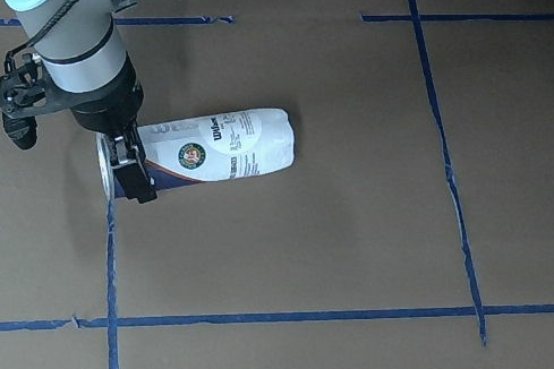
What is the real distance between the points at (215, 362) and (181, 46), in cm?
40.3
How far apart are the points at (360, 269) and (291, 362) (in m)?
0.14
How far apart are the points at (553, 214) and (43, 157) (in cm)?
59.9
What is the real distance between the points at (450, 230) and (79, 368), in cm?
44.5
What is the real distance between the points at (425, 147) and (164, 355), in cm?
40.6
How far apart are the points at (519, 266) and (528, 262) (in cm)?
1.3
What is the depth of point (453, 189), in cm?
92.0
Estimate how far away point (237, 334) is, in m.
0.83
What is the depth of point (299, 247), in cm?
88.0
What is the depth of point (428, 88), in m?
0.97
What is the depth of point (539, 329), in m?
0.85
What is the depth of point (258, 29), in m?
1.00
